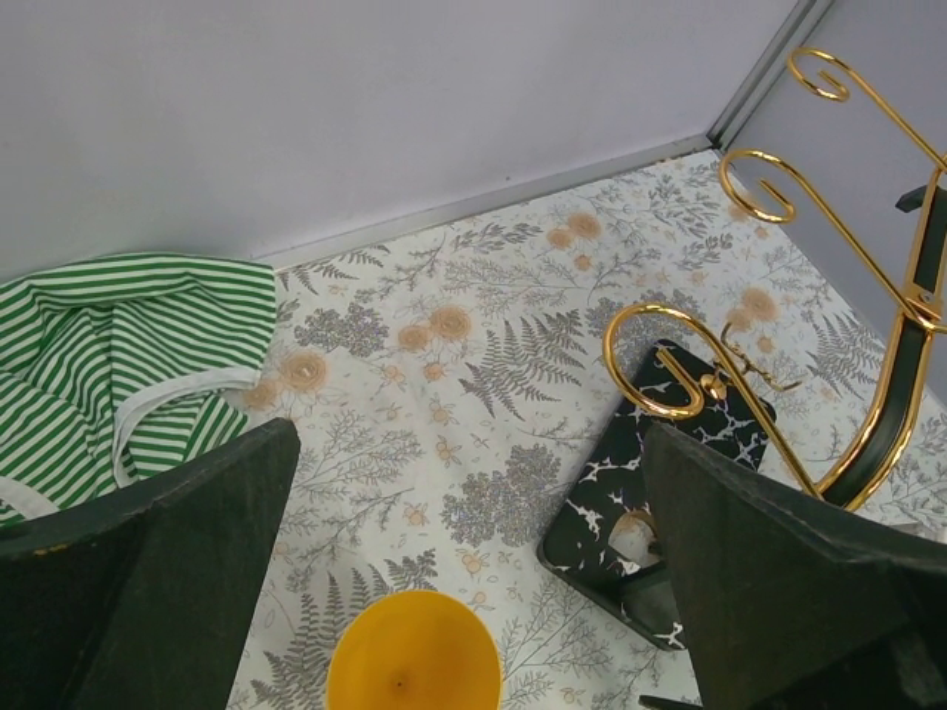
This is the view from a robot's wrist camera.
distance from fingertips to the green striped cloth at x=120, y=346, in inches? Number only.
16.8

